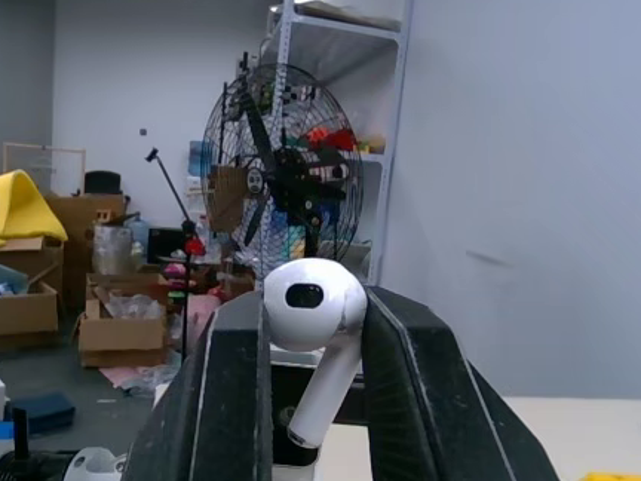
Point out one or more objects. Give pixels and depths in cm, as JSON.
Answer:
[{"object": "earbuds", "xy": [309, 325], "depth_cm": 9.8}]

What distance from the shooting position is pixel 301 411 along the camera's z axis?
0.12m

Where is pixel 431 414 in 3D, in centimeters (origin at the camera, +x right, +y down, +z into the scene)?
(1.2, 1.9, 6.5)

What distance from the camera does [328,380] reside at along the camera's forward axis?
0.352ft

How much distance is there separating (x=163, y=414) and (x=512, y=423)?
4.0 centimetres

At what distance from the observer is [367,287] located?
0.338 ft

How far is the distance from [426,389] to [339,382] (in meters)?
0.04

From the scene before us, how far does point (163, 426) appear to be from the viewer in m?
0.06

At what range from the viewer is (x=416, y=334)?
7.7 cm

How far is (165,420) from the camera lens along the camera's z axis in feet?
0.21

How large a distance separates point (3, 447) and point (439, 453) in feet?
0.97

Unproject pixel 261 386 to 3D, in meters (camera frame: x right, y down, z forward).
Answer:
(-0.007, 0.017, 0.068)

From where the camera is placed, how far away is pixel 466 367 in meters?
0.07

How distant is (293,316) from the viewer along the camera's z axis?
9.8cm
